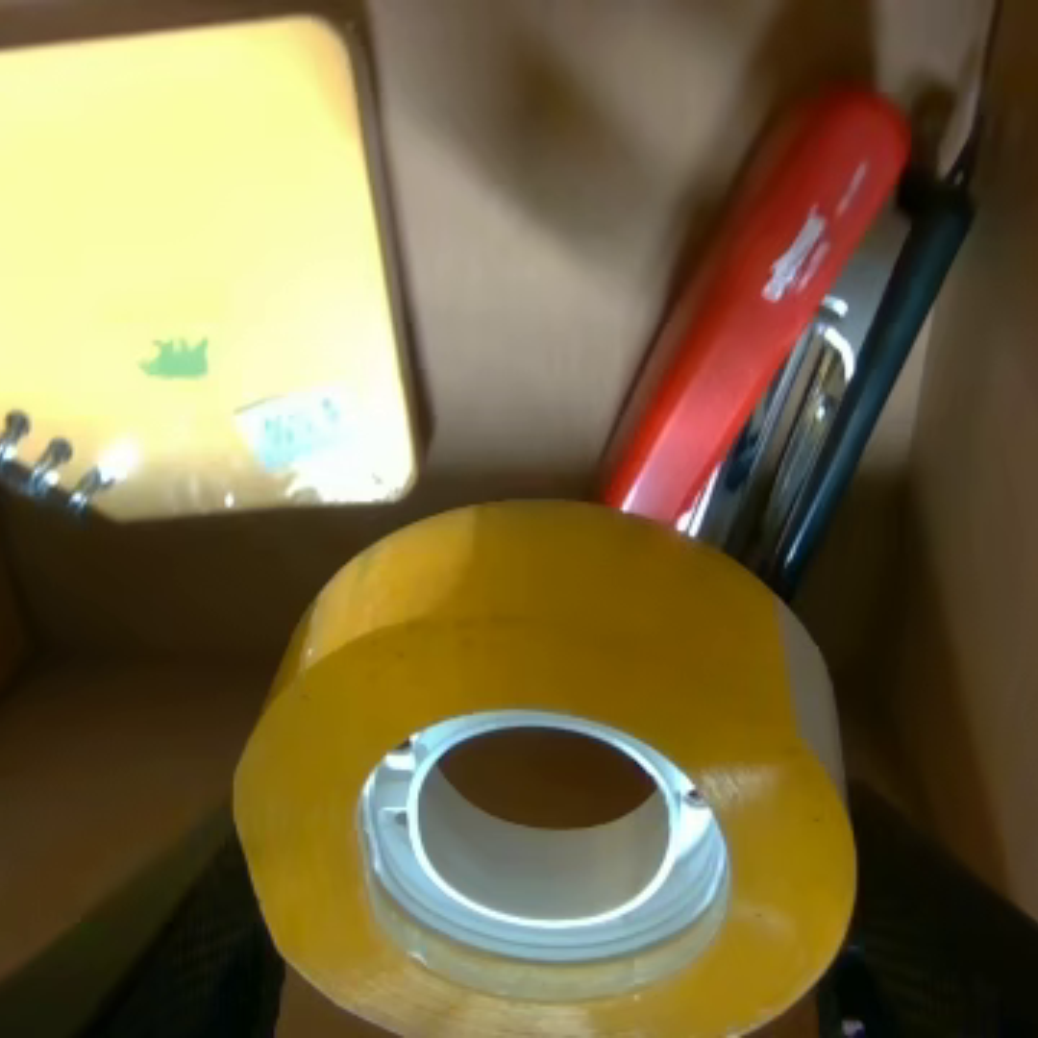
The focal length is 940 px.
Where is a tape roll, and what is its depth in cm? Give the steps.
Pixel: (531, 615)
Edge pixels: (240, 765), (840, 772)
Span in the image = sqrt((840 - 240)**2 + (772 - 765)**2) = 600 px
Physical span ~ 4.8 cm
Distance = focal length * physical span / span in the image = 940 * 4.8 / 600 = 7.5 cm
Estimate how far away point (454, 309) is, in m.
0.166
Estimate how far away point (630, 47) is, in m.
0.145
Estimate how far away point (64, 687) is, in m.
0.203
